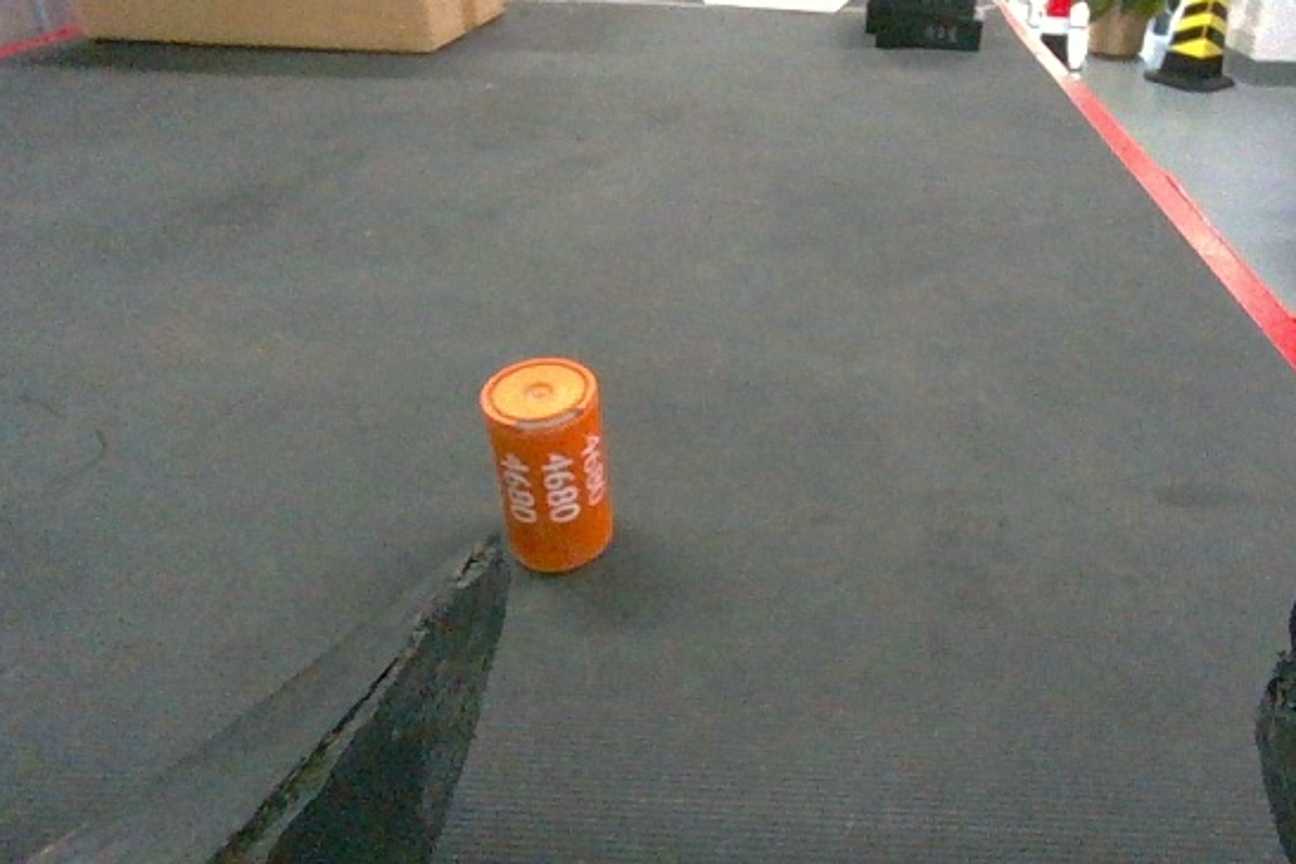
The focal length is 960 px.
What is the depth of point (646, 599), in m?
0.395
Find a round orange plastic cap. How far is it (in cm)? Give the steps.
Pixel: (537, 392)
Opposite edges: (483, 392), (592, 392)
Span in the image = 592 - 483 = 109 px
Real span ~ 4.3 cm
Distance from the camera = focal length * real span / span in the image = 960 * 4.3 / 109 = 37.9 cm
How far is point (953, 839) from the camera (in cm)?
31.6
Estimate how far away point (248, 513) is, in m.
0.436
